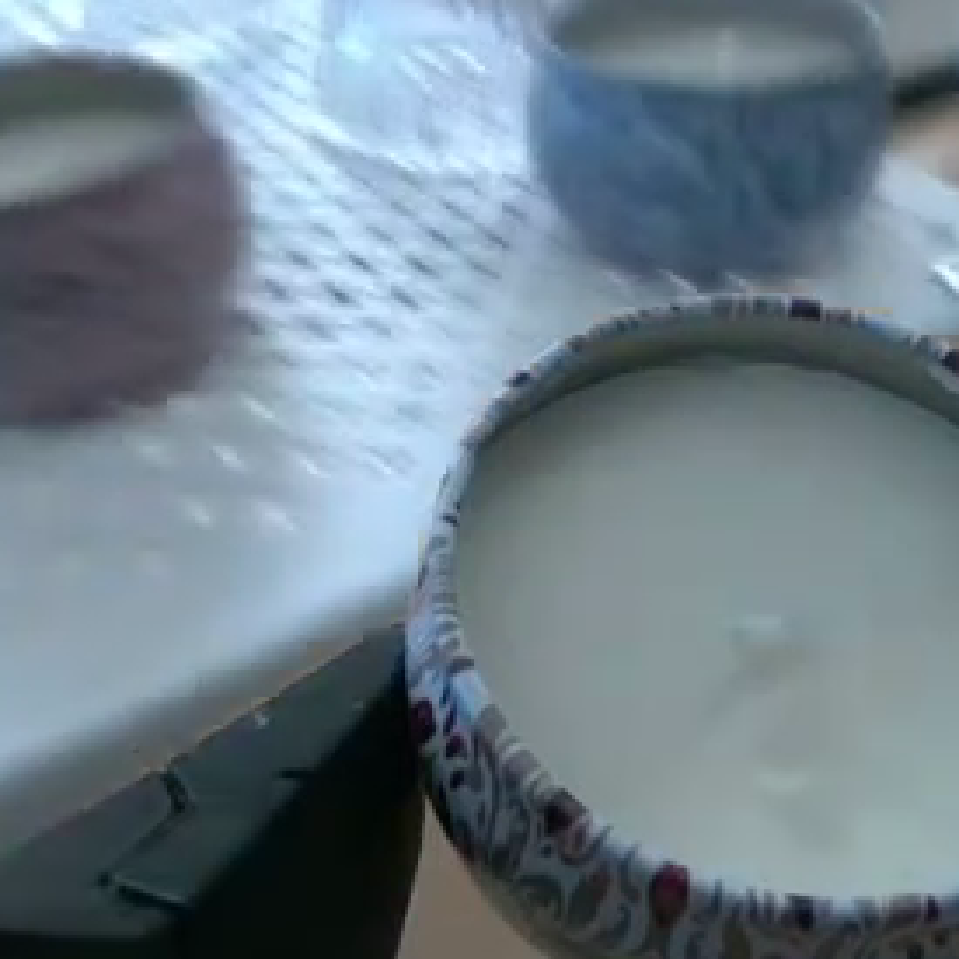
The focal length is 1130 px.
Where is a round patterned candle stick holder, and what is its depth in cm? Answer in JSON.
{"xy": [737, 957], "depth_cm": 7.1}
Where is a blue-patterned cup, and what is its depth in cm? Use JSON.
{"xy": [706, 109], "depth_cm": 17.0}
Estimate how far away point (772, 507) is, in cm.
9.4
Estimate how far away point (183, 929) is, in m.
0.062
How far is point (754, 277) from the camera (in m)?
0.192
